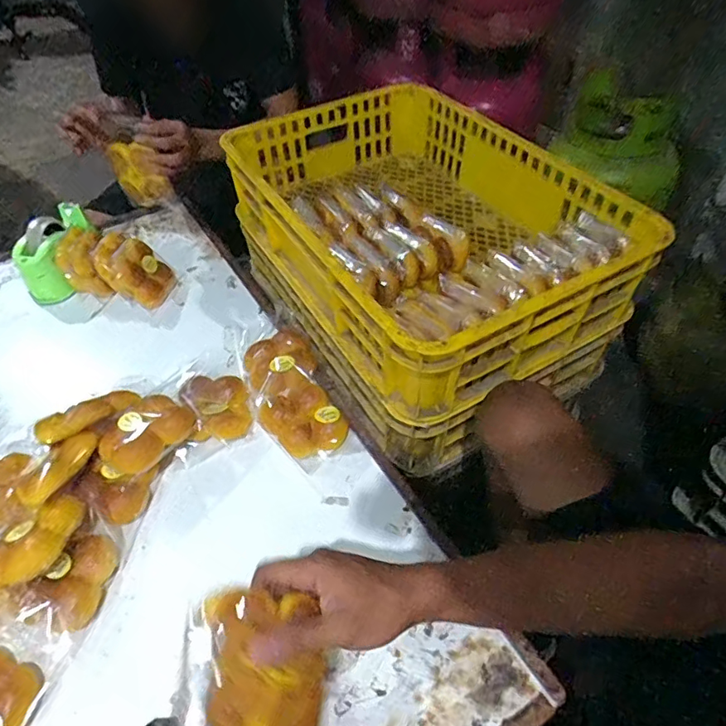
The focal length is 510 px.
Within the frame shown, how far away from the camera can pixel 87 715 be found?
551mm

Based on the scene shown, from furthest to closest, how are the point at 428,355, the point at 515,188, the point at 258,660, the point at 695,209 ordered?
the point at 695,209, the point at 515,188, the point at 428,355, the point at 258,660

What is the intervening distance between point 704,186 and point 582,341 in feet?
1.800

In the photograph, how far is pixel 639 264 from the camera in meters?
0.624

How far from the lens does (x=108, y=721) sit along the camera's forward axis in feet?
1.806

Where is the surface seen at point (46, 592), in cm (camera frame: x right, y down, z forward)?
(-36.5, 26.4, 58.7)

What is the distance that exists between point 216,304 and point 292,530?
467 millimetres

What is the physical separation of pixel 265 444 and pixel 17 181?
168.4 centimetres

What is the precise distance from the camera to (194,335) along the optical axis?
902 millimetres

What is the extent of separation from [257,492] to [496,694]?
1.237 ft

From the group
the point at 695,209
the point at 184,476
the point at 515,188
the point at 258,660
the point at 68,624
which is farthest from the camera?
the point at 695,209

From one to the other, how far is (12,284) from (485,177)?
3.118 ft

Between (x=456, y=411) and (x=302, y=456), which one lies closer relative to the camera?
(x=456, y=411)

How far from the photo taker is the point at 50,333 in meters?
0.914

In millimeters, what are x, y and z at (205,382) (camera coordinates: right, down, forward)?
(-242, 30, 783)

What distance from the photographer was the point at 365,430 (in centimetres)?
76.0

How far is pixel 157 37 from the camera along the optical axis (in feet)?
3.708

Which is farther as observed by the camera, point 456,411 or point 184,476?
point 184,476

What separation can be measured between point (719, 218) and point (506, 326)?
851 millimetres

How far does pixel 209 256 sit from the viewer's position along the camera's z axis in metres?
1.049

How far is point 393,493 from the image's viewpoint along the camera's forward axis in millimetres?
684

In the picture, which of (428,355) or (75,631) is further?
(75,631)

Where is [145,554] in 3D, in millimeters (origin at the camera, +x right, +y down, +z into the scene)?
(-281, 248, 657)
